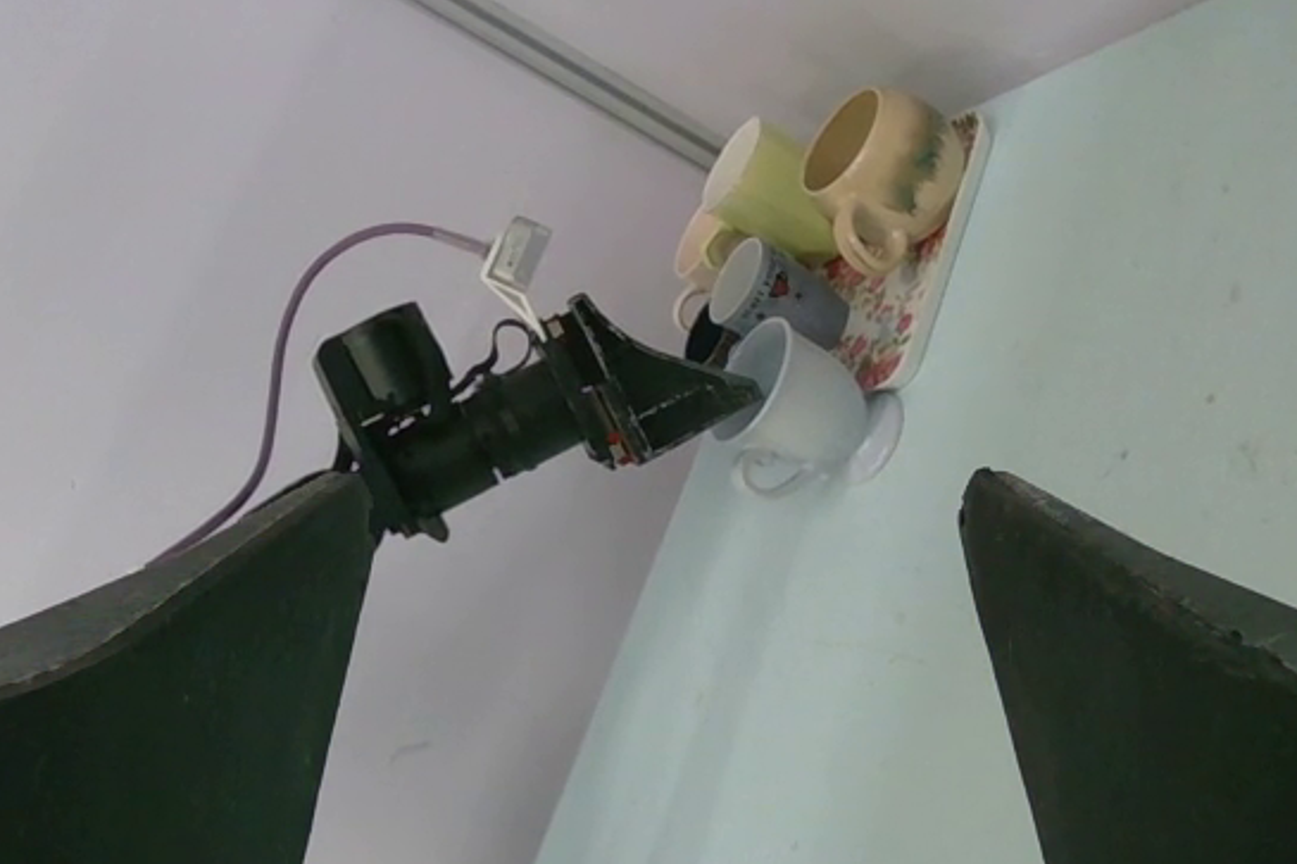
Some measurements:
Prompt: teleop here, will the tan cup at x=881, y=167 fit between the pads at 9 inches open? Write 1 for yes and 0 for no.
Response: 1

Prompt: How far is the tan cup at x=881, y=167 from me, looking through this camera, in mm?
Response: 664 millimeters.

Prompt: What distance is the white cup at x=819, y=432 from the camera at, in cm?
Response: 65.2 centimeters.

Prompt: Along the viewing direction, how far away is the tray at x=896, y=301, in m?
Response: 0.712 meters.

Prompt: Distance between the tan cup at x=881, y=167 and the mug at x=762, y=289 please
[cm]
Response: 12.0 centimeters.

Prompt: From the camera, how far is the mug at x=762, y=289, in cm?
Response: 72.5 centimeters.

